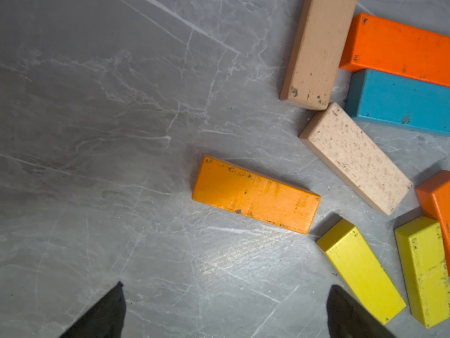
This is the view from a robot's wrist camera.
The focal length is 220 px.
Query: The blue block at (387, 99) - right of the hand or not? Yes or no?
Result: Yes.
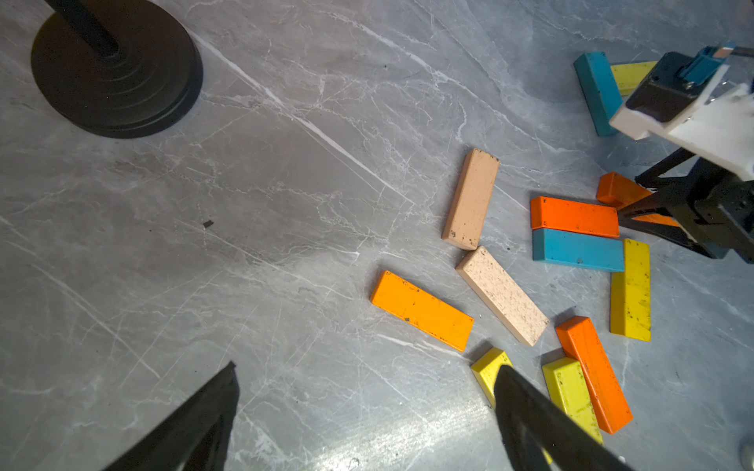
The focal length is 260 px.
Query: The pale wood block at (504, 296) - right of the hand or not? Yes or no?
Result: Yes.
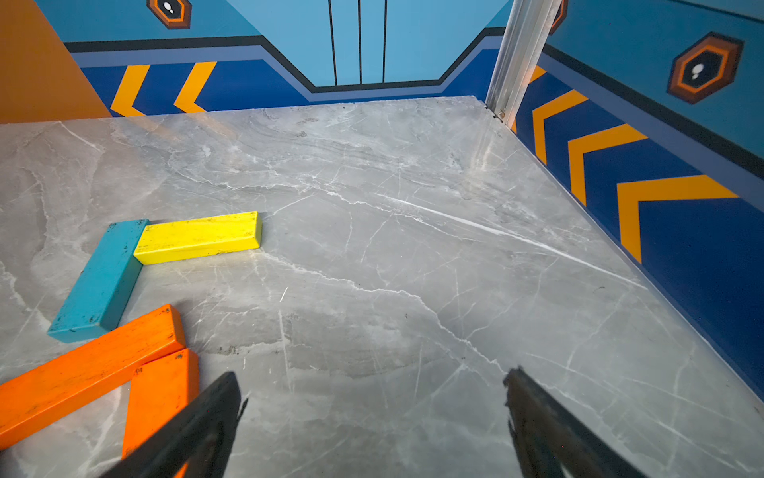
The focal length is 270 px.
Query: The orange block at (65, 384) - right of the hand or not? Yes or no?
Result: No.
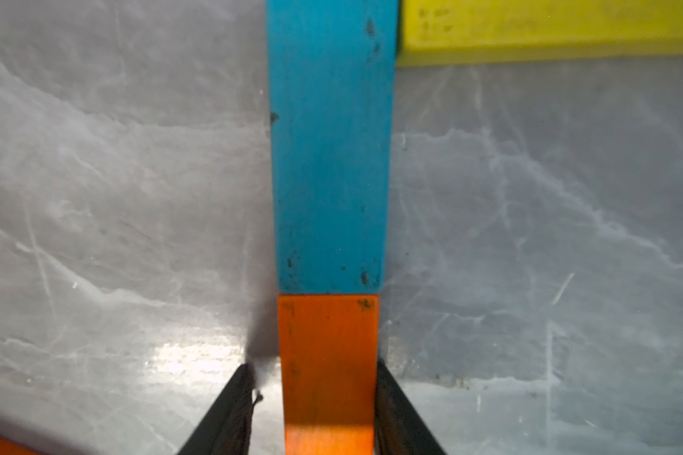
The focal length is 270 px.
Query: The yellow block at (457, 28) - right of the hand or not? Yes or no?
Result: Yes.
